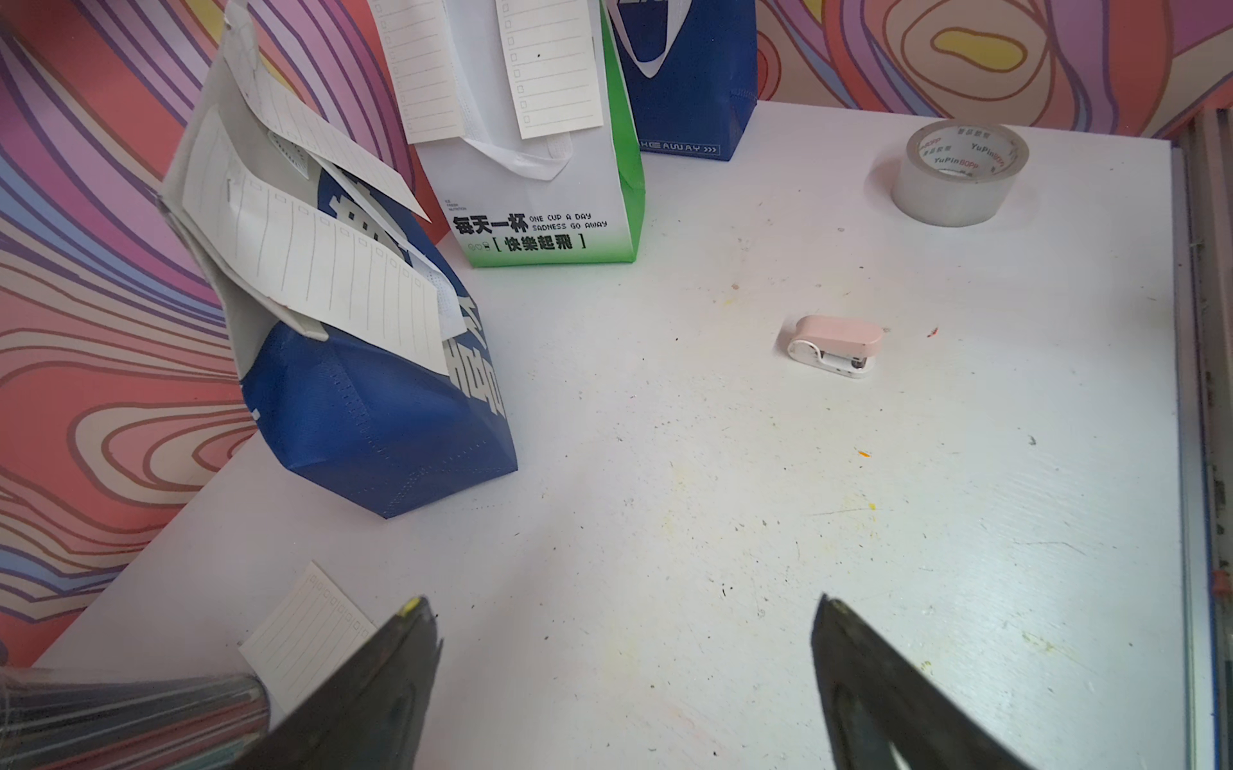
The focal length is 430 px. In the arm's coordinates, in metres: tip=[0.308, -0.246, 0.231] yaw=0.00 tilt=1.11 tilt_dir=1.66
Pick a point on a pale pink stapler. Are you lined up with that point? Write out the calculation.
Pale pink stapler: at (837, 346)
Going straight down, the gripper lands at: (681, 682)
Gap right in the image ≈ 0.144 m
Gap up in the image ≈ 0.208 m
Image right, in the arm's axes = (cos(yaw), sin(yaw)) = (cos(0.00), sin(0.00)) = (1.000, 0.000)
Image up, in the arm's axes = (-sin(yaw), cos(yaw)) = (0.000, 1.000)
Move = gap right × image right + gap up × image up = 0.144 × (1.000, 0.000) + 0.208 × (0.000, 1.000) = (0.144, 0.208) m
Target = tip + move = (0.308, -0.246) + (0.144, 0.208) = (0.452, -0.038) m
Distance to move = √(0.144² + 0.208²) = 0.253 m
Lined up (within 0.02 m)? 0.253 ≥ 0.02, so no
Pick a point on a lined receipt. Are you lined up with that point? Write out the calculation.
Lined receipt: at (302, 258)
Going straight down, the gripper lands at: (681, 682)
Gap right in the image ≈ -0.149 m
Gap up in the image ≈ 0.145 m
Image right, in the arm's axes = (cos(yaw), sin(yaw)) = (cos(0.00), sin(0.00)) = (1.000, 0.000)
Image up, in the arm's axes = (-sin(yaw), cos(yaw)) = (0.000, 1.000)
Move = gap right × image right + gap up × image up = -0.149 × (1.000, 0.000) + 0.145 × (0.000, 1.000) = (-0.149, 0.145) m
Target = tip + move = (0.308, -0.246) + (-0.149, 0.145) = (0.159, -0.101) m
Distance to move = √((-0.149)² + 0.145²) = 0.208 m
Lined up (within 0.02 m)? 0.208 ≥ 0.02, so no
